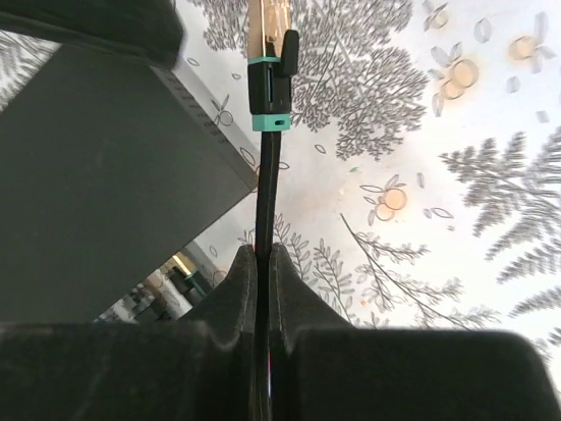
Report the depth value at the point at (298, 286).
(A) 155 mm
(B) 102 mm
B
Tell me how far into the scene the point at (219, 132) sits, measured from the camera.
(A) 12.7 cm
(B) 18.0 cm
B
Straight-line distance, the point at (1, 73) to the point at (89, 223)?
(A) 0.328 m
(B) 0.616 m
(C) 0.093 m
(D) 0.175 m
C
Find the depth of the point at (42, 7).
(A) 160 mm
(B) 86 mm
B
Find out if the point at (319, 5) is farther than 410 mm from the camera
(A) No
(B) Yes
A
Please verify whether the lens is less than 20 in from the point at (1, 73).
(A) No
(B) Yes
B
